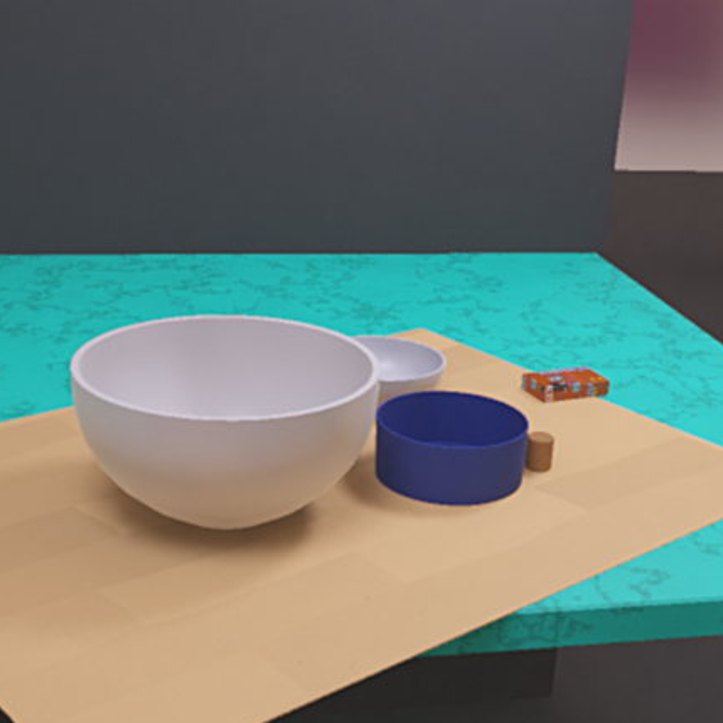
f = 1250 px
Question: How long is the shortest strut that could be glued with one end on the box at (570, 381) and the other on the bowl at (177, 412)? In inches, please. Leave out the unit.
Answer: 9.5

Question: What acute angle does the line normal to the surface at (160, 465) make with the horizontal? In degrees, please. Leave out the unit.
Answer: 13

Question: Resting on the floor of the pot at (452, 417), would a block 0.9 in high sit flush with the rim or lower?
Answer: Yes.

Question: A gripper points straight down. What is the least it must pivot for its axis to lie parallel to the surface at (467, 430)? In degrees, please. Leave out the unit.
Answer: 2

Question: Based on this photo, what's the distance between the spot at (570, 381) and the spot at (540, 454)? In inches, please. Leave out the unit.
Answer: 6.7

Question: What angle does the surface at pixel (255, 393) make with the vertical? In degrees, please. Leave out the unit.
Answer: 26

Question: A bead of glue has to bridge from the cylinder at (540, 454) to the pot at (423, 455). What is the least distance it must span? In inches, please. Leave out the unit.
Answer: 0.2

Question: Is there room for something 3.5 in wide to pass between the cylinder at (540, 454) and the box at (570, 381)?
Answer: Yes.

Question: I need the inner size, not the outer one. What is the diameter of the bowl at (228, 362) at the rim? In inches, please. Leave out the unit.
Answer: 7.6

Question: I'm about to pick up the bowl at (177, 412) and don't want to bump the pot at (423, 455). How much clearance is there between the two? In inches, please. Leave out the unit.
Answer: 1.0

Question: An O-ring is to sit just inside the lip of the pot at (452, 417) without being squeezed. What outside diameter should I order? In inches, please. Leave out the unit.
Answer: 4.3

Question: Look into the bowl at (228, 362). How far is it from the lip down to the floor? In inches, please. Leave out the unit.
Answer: 4.0

